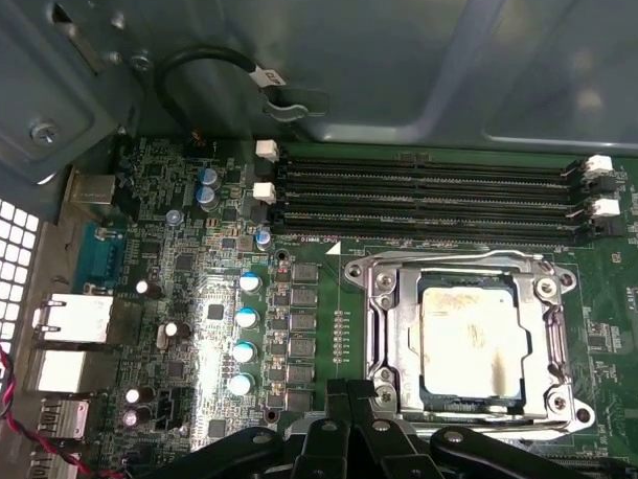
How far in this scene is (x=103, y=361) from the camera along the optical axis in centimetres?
15.7

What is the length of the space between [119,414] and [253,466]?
3.62 inches

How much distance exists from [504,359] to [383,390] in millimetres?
51

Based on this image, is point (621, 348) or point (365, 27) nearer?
point (365, 27)

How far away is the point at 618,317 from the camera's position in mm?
178

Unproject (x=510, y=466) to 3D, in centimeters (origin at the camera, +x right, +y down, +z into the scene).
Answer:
(4.4, 5.2, 9.4)

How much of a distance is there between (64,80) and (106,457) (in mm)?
138

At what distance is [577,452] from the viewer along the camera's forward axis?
0.163 metres

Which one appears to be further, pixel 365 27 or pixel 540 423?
pixel 540 423

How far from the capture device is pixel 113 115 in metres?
0.144

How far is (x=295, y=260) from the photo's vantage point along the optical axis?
0.603ft

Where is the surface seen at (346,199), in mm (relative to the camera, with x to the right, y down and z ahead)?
(13, -18, 189)

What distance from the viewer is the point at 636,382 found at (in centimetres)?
17.1

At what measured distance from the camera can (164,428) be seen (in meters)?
0.156

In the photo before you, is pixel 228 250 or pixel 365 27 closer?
pixel 365 27

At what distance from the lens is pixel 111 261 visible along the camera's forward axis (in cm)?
17.7

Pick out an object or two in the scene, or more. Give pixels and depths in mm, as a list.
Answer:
- green motherboard (198,309): 178 mm
- cpu cover (408,340): 169 mm

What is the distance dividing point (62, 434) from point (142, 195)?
0.101m
